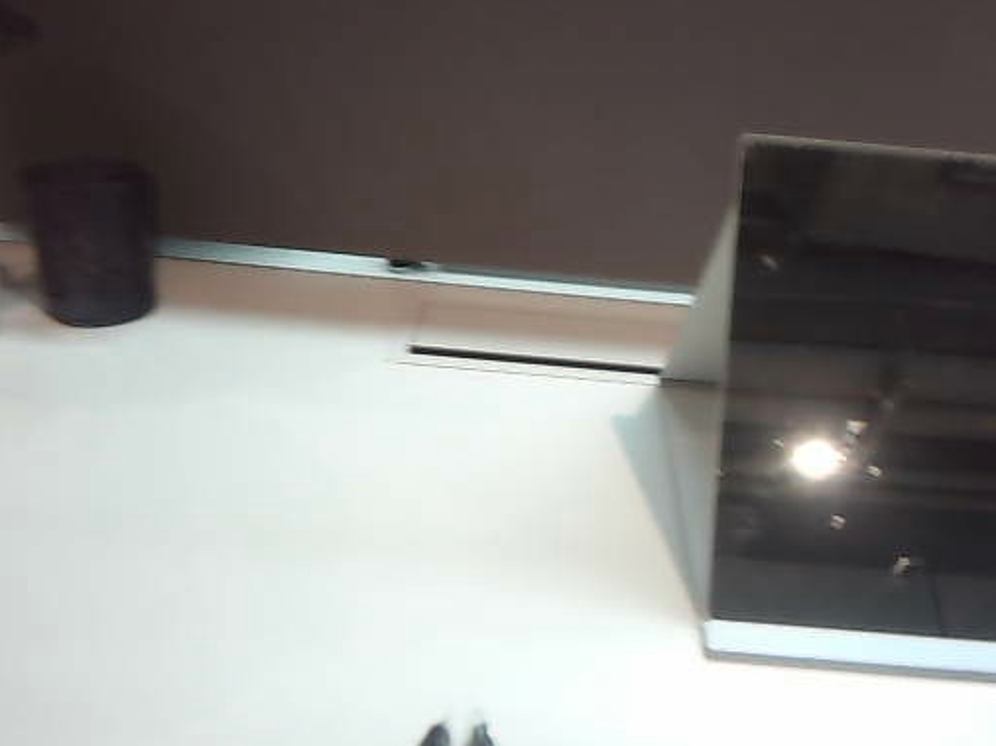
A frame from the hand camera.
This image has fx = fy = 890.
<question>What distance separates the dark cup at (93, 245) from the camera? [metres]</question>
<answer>0.578</answer>
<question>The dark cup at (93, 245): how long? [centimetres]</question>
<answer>11.1</answer>
